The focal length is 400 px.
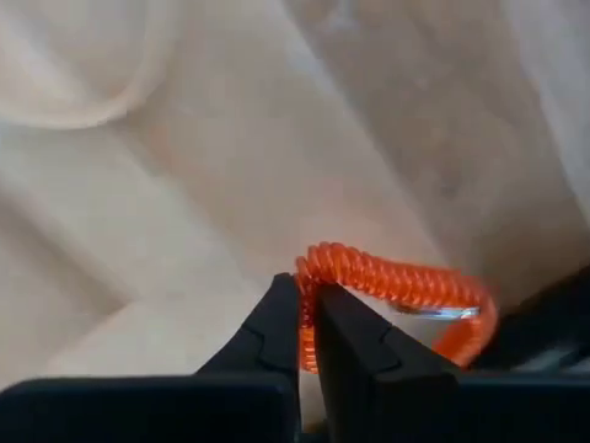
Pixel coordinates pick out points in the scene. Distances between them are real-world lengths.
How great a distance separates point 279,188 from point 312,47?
40mm

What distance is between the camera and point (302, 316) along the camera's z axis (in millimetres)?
93

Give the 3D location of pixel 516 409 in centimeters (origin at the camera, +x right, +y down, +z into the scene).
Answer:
(2.0, 1.7, 3.7)

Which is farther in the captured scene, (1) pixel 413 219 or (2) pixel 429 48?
(1) pixel 413 219

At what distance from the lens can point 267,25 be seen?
0.100 m

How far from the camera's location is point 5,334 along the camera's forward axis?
0.133 m

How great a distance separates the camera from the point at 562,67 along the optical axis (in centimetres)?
11.3

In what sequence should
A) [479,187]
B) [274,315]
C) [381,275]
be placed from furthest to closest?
[479,187], [381,275], [274,315]

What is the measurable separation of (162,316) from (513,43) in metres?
0.135

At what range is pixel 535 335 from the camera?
137 mm

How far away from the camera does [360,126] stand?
0.376 ft

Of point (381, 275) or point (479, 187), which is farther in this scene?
point (479, 187)

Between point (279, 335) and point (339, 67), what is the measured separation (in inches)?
2.86

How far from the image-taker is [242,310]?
0.138 m

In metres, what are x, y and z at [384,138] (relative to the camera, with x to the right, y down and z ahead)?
(0.026, -0.024, 0.117)

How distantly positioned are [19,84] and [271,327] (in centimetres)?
9.1

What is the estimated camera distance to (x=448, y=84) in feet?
0.368
